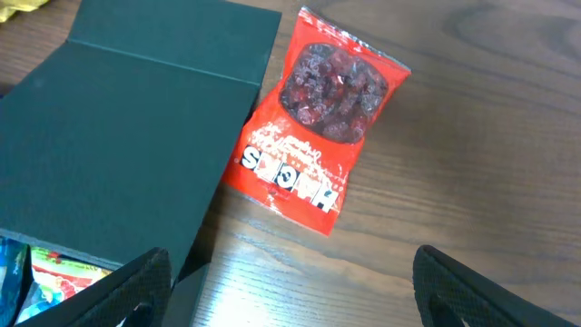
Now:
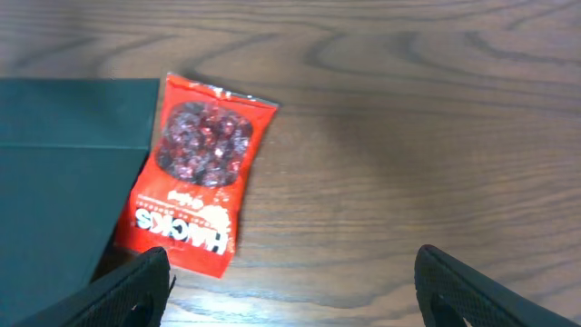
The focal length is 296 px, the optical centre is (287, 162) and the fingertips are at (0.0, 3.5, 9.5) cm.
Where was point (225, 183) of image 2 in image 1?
[347, 140]
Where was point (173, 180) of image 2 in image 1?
[294, 124]
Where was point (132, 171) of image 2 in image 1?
[245, 105]
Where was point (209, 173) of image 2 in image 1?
[332, 126]
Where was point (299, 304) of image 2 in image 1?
[392, 278]
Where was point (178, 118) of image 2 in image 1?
[310, 59]
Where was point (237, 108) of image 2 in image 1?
[374, 63]
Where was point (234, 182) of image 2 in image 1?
[357, 141]
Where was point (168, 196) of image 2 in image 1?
[285, 140]
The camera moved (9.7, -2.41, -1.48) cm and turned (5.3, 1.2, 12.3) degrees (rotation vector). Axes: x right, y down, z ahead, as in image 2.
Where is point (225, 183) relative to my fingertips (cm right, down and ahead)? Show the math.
Match in image 1: (347, 140)
Lens distortion: small
Without the rotation = (347, 140) rotated by (-5.3, -1.2, -12.3) degrees = (337, 156)
Disparity in x = 337 − 225 = 112 px
Pixels from centre = 337 − 287 = 50 px
Depth = (focal length × move right − pixels from centre × move ahead) ÷ disparity = (296 × 9.7 − 50 × (-1.48)) ÷ 112 = (2871.2 − (-74)) ÷ 112 = 2945.2 ÷ 112 = 26.3 cm
Right of the camera = (x − centre x) × depth ÷ focal length = (225 − 287) × 26.3 ÷ 296 = -5.5 cm
Down from the camera = (y − centre y) × depth ÷ focal length = (183 − 162) × 26.3 ÷ 296 = 1.9 cm
From the fingertips = (right, down, depth) − fingertips = (-5.5, 1.9, 26.3) − (0.0, 3.5, 9.5) = (-5.5, -1.6, 16.8) cm
Between the fingers? no
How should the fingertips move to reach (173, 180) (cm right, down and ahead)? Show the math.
Match in image 1: (294, 124)
Lens distortion: small
Without the rotation = (294, 124) rotated by (-5.3, -1.2, -12.3) degrees = (283, 151)
Disparity in x = 283 − 173 = 110 px
Pixels from centre = 283 − 287 = -4 px
Depth = (focal length × move right − pixels from centre × move ahead) ÷ disparity = (296 × 9.7 − (-4) × (-1.48)) ÷ 110 = (2871.2 − 5.92) ÷ 110 = 2865.28 ÷ 110 = 26.0 cm
Right of the camera = (x − centre x) × depth ÷ focal length = (173 − 287) × 26.0 ÷ 296 = -10.0 cm
Down from the camera = (y − centre y) × depth ÷ focal length = (180 − 162) × 26.0 ÷ 296 = 1.6 cm
From the fingertips = (right, down, depth) − fingertips = (-10.0, 1.6, 26.0) − (0.0, 3.5, 9.5) = (-10.0, -1.9, 16.5) cm
Between the fingers? no
